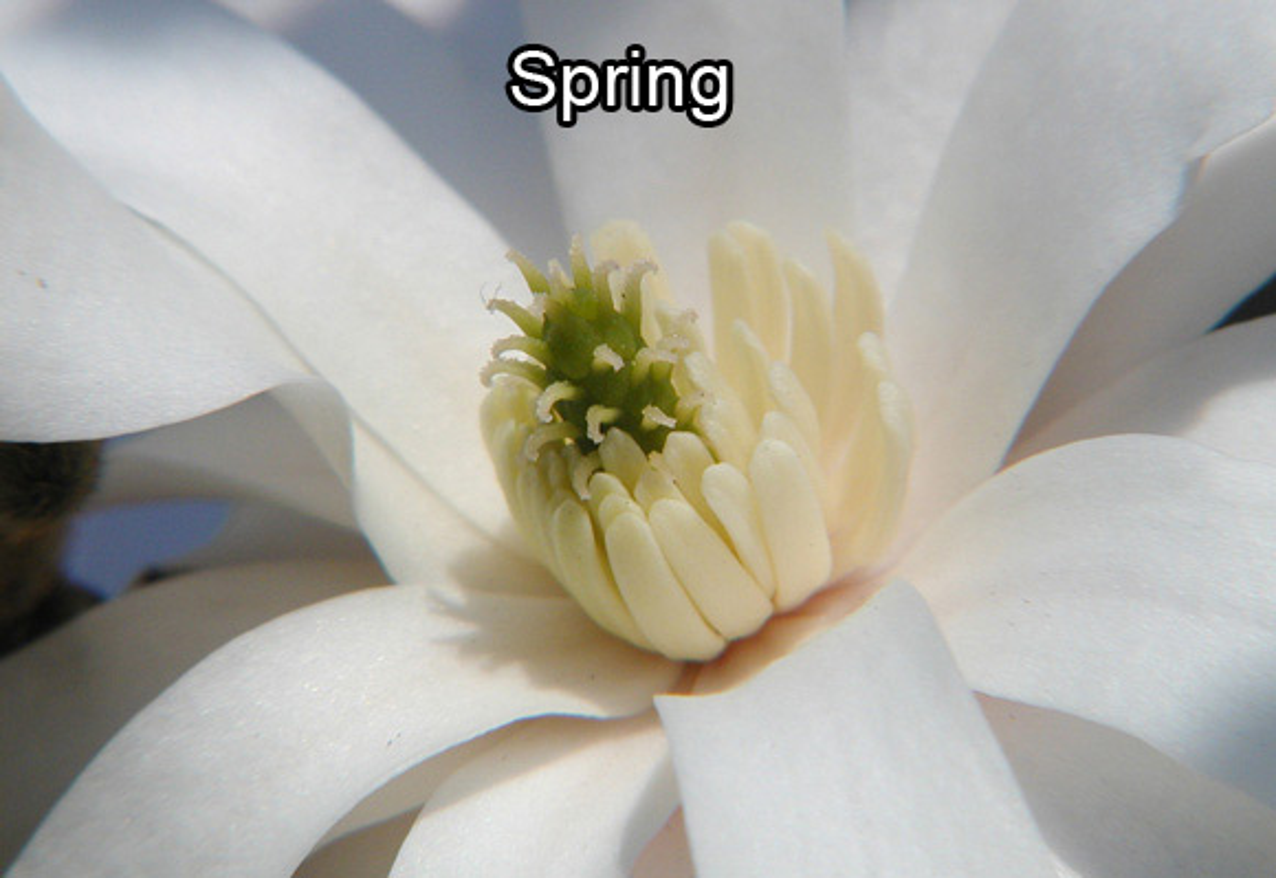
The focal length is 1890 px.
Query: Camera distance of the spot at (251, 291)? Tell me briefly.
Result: Approximately 7.0 cm.
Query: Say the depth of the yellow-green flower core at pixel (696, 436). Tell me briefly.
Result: Approximately 6.7 cm.
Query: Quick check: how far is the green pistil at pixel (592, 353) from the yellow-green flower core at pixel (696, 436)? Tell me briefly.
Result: They're about 0.5 cm apart.
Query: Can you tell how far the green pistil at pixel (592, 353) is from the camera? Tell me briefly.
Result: It's 6.6 cm away.
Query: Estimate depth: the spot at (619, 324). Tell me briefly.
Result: About 6.7 cm.
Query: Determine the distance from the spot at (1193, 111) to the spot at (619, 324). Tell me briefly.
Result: Around 2.1 cm.
